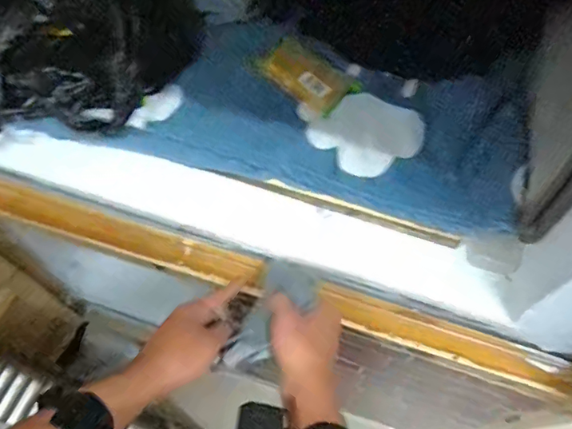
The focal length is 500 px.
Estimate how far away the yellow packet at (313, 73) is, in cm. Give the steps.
Edge pixels: (278, 42), (336, 106)
Real size: about 10.2 cm
Size in the image = sqrt((336 - 278)^2 + (106 - 42)^2) = 86 px
Distance from the camera = focal length * real size / size in the image = 500 * 10.2 / 86 = 59.3 cm
